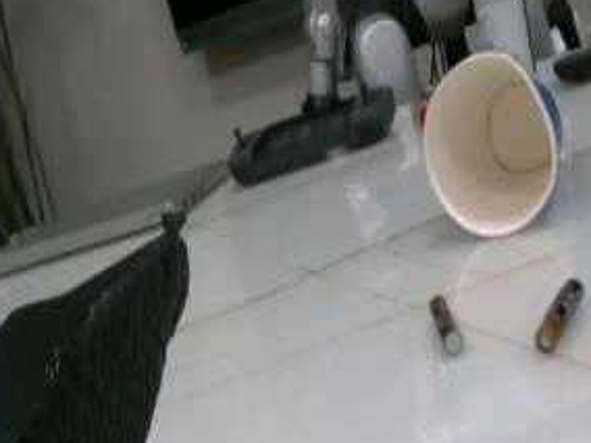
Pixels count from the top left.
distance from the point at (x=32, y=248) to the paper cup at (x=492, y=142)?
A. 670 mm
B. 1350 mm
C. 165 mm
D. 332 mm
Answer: A. 670 mm
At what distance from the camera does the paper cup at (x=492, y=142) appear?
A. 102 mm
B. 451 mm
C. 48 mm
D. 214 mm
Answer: B. 451 mm
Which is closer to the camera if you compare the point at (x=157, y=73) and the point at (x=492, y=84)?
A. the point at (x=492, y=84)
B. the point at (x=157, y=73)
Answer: A. the point at (x=492, y=84)
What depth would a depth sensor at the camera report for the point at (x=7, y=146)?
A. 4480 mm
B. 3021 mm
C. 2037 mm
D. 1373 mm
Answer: B. 3021 mm
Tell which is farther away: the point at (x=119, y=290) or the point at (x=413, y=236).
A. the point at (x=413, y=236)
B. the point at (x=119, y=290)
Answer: A. the point at (x=413, y=236)
